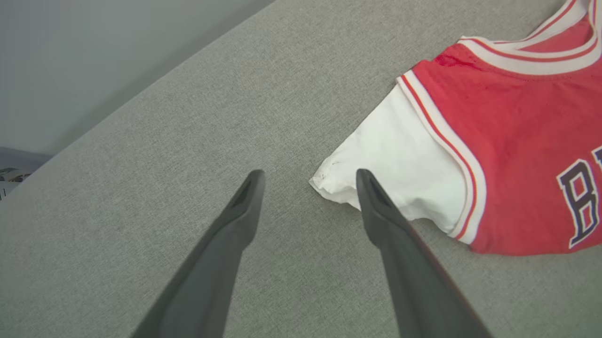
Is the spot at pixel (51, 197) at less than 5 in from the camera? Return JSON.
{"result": false}
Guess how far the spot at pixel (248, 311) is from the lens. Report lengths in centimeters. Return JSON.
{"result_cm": 18.4}
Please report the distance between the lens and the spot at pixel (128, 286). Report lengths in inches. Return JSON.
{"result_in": 7.5}
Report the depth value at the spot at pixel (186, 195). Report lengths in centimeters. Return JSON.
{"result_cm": 20.2}
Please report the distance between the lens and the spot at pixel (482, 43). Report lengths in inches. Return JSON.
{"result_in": 7.9}
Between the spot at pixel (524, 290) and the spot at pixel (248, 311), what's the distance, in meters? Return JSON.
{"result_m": 0.235}
